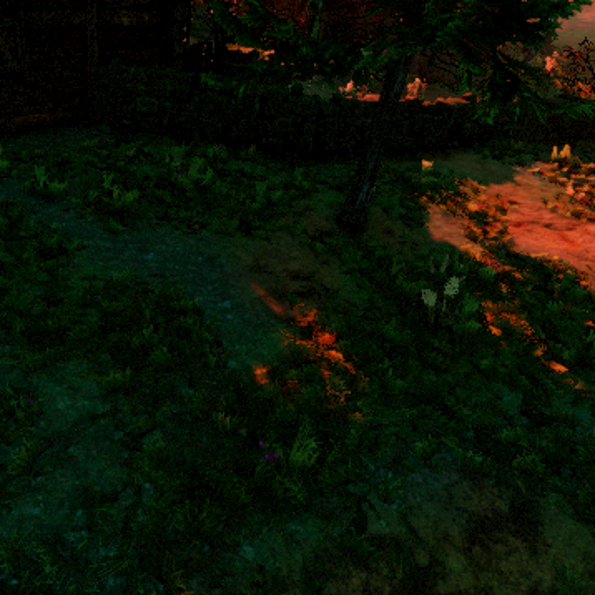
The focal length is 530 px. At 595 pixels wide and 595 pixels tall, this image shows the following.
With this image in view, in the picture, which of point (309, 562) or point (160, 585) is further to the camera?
point (309, 562)

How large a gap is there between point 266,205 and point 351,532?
16.9 feet

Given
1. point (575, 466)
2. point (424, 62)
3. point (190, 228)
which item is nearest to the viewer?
point (575, 466)

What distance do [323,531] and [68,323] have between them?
9.78 feet

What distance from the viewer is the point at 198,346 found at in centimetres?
514

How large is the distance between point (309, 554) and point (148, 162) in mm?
6982

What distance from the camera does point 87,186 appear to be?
7740 mm

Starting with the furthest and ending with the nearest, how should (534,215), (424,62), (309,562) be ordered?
(424,62) > (534,215) > (309,562)

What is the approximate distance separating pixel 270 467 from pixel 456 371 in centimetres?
265

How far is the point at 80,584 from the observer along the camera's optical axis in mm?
3331

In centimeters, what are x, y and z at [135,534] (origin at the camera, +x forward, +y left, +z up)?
(366, 113, -161)

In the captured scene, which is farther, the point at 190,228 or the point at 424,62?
the point at 424,62

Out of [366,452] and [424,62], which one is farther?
[424,62]

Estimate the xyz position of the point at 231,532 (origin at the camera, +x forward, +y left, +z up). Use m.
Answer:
(3.87, 0.49, -1.64)

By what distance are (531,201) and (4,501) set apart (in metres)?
9.89

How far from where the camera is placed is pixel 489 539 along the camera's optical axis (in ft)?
14.6

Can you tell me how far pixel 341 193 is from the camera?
29.9 feet

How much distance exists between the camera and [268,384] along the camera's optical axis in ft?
16.5

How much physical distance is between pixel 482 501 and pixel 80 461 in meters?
3.23

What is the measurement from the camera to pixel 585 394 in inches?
238

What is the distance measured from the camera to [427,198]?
970 cm

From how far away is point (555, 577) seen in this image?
4370 millimetres

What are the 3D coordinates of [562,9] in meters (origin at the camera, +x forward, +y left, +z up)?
(4.89, -2.31, 2.58)
